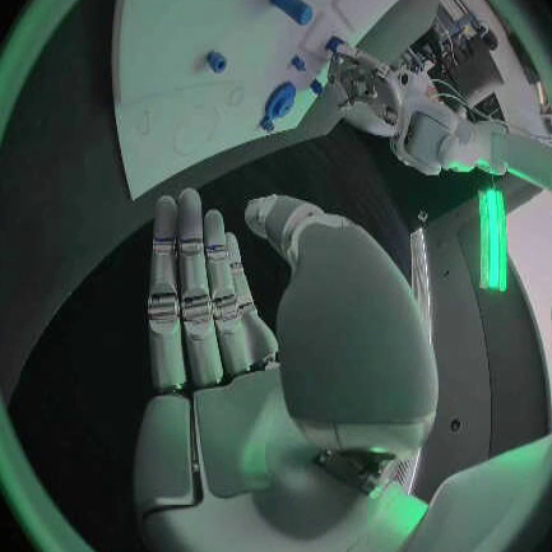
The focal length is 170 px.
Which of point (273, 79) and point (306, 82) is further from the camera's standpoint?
point (306, 82)

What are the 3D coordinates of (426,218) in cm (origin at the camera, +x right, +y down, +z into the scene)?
(238.7, -71.2, 202.9)

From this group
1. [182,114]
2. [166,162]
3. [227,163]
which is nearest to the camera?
[182,114]

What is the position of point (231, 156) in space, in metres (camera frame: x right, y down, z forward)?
(-0.084, -0.179, 0.285)

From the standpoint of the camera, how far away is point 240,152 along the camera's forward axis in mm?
299

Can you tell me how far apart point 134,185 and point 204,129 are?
100 mm

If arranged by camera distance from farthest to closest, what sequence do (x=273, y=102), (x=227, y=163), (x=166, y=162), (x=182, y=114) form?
(x=227, y=163) → (x=273, y=102) → (x=166, y=162) → (x=182, y=114)

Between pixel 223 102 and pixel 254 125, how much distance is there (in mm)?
100

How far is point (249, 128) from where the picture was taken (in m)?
0.24

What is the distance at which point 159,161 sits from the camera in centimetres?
15.3

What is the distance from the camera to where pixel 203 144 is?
194 millimetres

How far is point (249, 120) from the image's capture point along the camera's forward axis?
0.23 m

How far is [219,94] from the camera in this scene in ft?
0.47

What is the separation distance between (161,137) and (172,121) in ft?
0.06

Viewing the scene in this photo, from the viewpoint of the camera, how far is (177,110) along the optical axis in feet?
0.40

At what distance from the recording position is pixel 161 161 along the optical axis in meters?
0.15

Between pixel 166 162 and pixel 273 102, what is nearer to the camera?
pixel 166 162

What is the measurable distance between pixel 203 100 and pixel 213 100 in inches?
0.59

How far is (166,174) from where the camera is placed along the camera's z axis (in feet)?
0.58

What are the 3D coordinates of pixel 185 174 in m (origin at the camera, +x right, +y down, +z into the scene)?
(-0.137, -0.122, 0.220)

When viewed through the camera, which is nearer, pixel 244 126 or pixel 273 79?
pixel 273 79

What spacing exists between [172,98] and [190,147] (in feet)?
0.24

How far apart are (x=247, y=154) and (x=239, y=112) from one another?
14.1 centimetres
